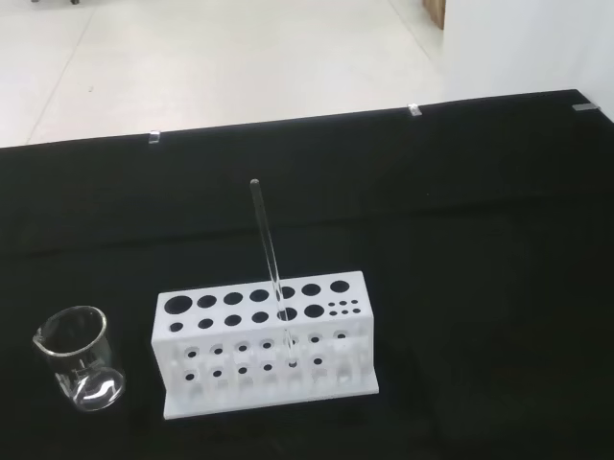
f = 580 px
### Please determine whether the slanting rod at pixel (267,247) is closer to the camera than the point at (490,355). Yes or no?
Yes.

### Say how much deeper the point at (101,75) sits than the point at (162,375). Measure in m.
2.473

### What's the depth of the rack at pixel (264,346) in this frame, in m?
0.629

